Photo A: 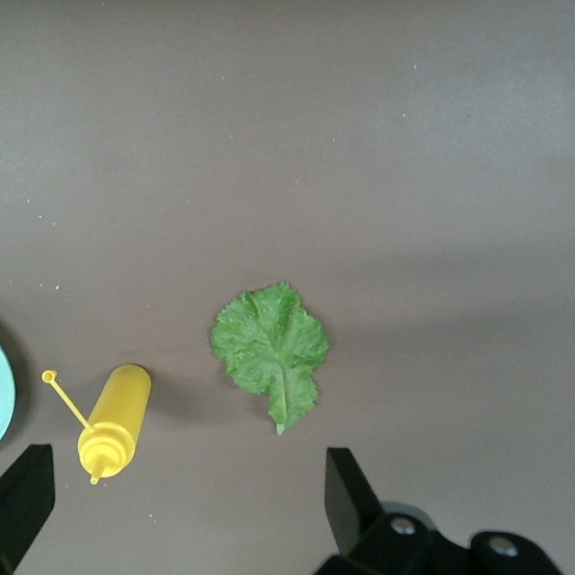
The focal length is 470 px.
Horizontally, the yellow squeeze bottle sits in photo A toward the left.
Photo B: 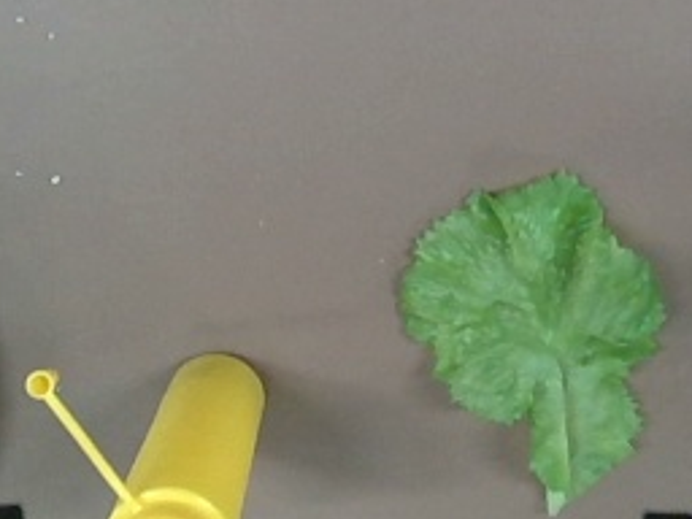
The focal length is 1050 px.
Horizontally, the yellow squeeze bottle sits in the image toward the left.
